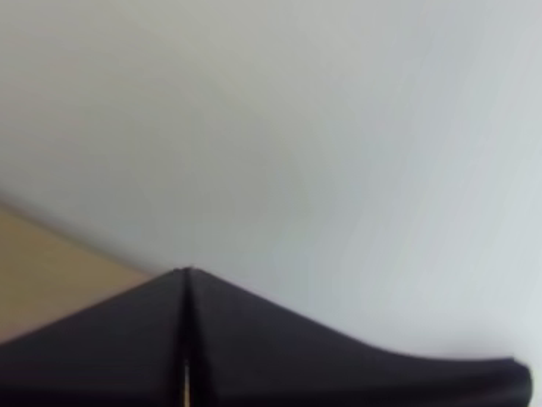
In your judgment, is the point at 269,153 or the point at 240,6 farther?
the point at 269,153

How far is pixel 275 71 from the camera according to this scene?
0.645 m

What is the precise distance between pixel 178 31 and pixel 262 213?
0.902 feet

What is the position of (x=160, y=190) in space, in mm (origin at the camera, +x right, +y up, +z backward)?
(-151, 18, -686)

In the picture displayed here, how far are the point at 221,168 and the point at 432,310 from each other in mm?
436

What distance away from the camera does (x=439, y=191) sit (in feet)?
2.421

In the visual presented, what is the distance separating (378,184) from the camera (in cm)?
72.0

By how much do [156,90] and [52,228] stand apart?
258 mm

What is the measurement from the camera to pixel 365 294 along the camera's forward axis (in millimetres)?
788

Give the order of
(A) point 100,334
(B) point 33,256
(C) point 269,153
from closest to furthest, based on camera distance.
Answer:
(A) point 100,334 < (B) point 33,256 < (C) point 269,153

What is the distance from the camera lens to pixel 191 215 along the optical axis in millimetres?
704

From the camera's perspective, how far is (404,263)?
0.776 m

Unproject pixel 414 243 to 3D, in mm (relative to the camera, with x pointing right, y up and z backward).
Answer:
(224, -64, -764)

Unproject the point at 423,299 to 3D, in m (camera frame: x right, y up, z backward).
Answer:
(0.256, -0.160, -0.807)

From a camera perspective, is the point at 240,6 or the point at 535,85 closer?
the point at 240,6

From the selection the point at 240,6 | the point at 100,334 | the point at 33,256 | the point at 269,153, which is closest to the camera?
the point at 100,334

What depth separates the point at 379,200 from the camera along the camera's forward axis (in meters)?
0.730

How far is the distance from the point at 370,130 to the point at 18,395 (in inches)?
26.84

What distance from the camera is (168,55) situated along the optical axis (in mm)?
621

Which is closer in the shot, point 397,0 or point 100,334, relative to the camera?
point 100,334

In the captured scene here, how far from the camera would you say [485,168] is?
0.733 meters

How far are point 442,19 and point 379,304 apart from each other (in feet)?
1.453

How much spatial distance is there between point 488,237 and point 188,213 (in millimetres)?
482
